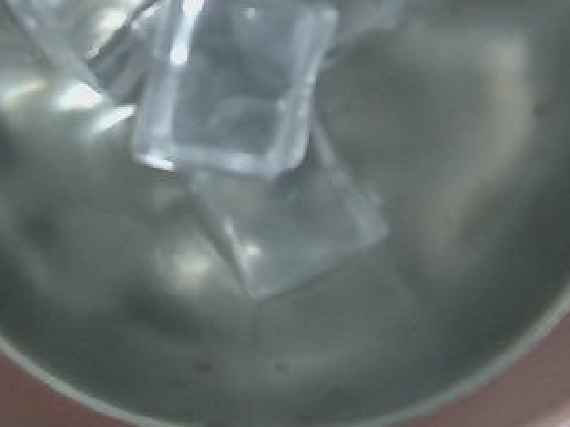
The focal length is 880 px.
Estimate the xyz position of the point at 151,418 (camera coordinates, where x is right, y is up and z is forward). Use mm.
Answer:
(-17, -27, 115)

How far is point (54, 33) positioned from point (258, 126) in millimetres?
32

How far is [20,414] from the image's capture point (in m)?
0.144

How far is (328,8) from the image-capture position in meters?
0.126

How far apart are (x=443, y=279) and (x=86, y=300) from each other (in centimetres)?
5.0

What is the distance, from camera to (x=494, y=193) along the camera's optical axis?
0.429 ft

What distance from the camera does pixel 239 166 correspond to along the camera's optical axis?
12.6cm

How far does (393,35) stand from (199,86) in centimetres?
2.9

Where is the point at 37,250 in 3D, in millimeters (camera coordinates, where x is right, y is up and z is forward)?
(-36, -5, 125)

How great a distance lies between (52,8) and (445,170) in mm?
61

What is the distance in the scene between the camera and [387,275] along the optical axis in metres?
0.129

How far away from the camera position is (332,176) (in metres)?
0.130

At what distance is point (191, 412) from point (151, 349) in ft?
0.037

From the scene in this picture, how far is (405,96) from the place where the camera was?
132 millimetres

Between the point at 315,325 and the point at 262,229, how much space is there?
0.015 m

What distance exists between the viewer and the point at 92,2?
4.82 inches

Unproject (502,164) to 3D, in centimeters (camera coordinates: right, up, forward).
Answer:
(3.1, 0.7, 13.1)

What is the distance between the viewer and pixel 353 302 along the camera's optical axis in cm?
12.8
